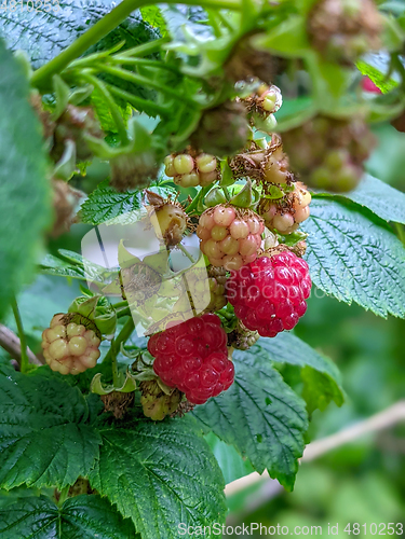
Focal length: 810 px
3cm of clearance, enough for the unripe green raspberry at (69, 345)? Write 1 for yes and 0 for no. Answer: 1
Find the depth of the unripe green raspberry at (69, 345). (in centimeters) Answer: Around 20.3cm.
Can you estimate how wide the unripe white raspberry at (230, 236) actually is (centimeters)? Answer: Probably around 1.4cm.
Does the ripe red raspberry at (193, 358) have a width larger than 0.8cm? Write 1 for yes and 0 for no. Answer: 1
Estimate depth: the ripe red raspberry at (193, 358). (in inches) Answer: The ripe red raspberry at (193, 358) sits about 7.9in away.
